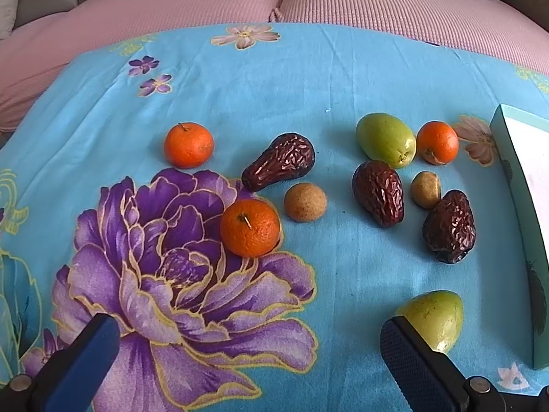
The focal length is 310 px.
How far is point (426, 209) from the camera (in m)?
0.197
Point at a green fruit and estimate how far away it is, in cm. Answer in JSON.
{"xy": [385, 137], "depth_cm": 20.7}
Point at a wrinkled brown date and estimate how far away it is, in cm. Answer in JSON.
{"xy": [376, 183], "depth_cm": 18.5}
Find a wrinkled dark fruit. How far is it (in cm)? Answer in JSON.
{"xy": [450, 232], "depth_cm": 16.2}
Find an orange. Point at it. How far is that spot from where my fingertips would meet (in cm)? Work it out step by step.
Where the fingertips would meet: at (246, 306), depth: about 13.1 cm
Orange: at (248, 227), depth: about 18.2 cm
Forward = object depth - fingertip depth = 18.2 - 13.1 = 5.1 cm
Right of the fingertips: about 0.1 cm
Down from the fingertips: about -3.3 cm
Straight-line distance = sqrt(forward^2 + right^2 + down^2) = sqrt(5.1^2 + 0.1^2 + (-3.3)^2) = 6.1 cm
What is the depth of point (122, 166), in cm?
25.2
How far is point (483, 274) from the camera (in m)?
0.167
